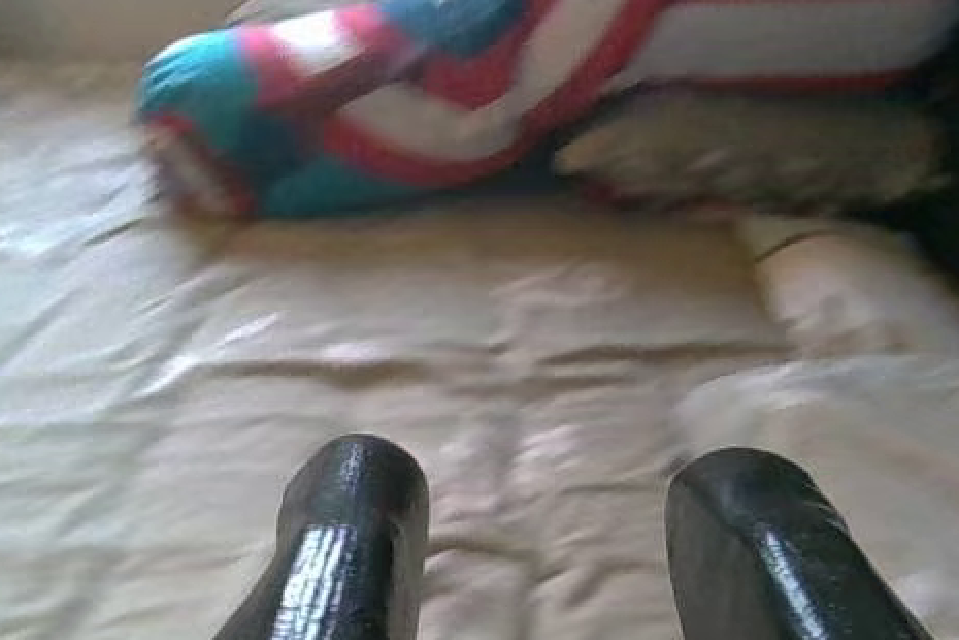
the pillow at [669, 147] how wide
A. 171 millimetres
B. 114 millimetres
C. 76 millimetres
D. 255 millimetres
B. 114 millimetres

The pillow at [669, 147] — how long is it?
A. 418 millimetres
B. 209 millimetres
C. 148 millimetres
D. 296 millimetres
A. 418 millimetres

